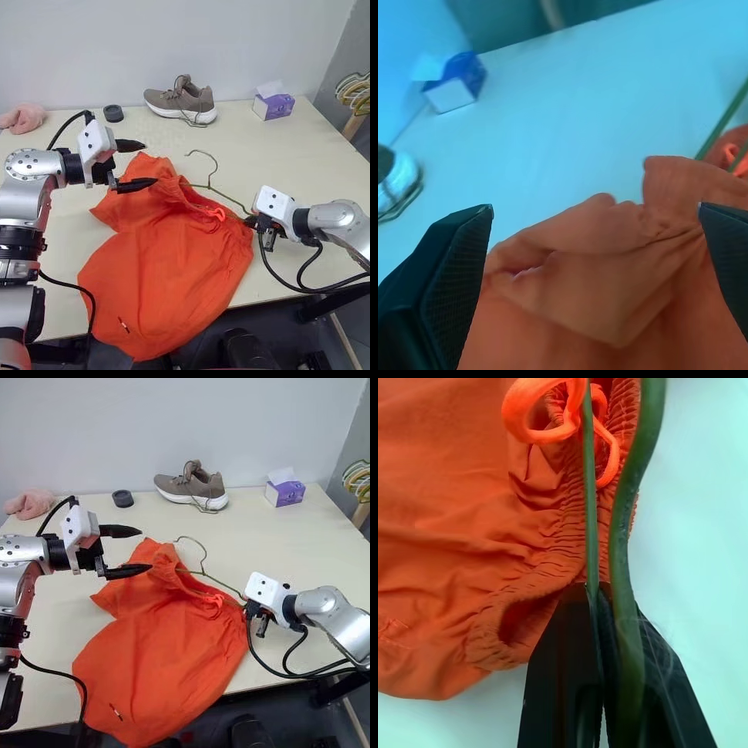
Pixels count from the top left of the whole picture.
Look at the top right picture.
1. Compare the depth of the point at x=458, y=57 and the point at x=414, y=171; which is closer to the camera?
Weighing the point at x=458, y=57 against the point at x=414, y=171 for camera distance, the nearer is the point at x=414, y=171.
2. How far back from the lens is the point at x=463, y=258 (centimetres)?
The range from the camera to the point at x=463, y=258 is 8 centimetres.
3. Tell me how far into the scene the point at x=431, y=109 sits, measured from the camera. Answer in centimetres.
The distance between the lens and the point at x=431, y=109 is 65 centimetres.
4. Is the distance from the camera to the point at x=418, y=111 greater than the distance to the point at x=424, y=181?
Yep.
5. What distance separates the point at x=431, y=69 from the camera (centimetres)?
The point at x=431, y=69 is at a depth of 59 centimetres.
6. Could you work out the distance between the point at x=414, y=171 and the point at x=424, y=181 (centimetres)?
The point at x=414, y=171 and the point at x=424, y=181 sit about 3 centimetres from each other.
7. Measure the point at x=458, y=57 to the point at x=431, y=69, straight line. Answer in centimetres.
The distance of the point at x=458, y=57 from the point at x=431, y=69 is about 6 centimetres.
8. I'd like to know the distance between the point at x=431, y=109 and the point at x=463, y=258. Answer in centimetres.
The point at x=431, y=109 and the point at x=463, y=258 sit about 65 centimetres from each other.
